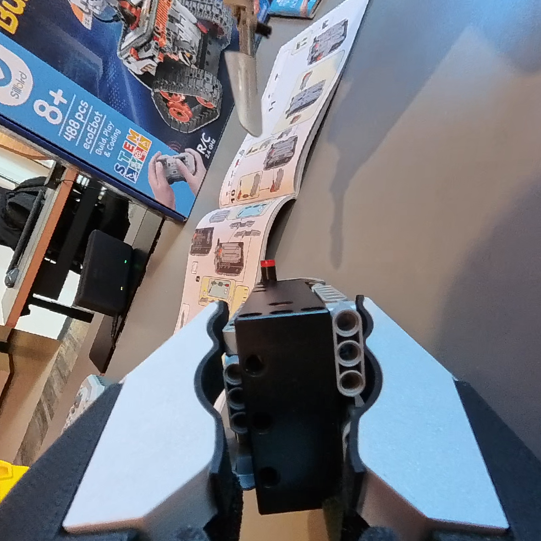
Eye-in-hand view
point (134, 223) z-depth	0.665 m
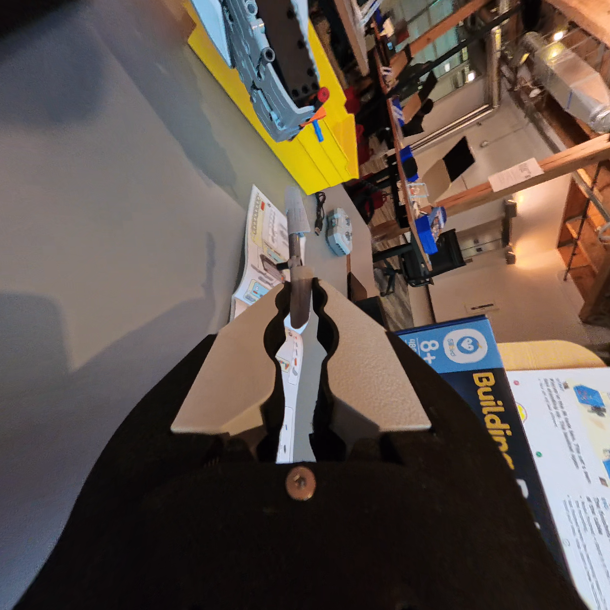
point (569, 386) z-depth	0.339 m
